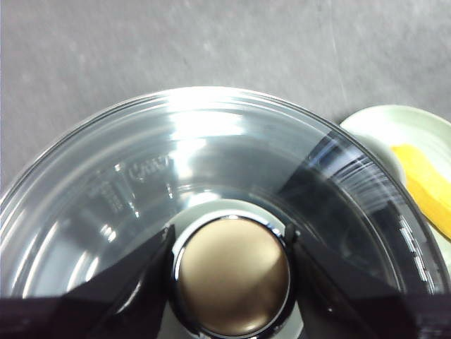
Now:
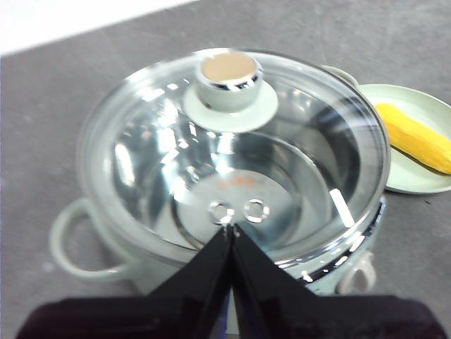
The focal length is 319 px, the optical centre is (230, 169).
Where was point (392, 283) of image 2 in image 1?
out of view
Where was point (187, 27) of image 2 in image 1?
out of view
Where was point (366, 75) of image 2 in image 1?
[383, 80]
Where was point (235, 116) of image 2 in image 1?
out of view
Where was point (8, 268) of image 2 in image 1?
out of view
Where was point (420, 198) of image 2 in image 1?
hidden
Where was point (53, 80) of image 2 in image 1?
out of view
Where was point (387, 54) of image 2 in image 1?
[410, 47]
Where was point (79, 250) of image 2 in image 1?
out of view
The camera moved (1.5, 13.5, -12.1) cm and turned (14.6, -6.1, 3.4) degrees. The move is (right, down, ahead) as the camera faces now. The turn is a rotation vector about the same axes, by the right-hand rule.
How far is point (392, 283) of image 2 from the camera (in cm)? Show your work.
In image 1: out of view, so can't triangulate
Depth ≈ 31.8 cm
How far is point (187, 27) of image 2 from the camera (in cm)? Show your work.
In image 1: out of view, so can't triangulate
Depth ≈ 67.4 cm
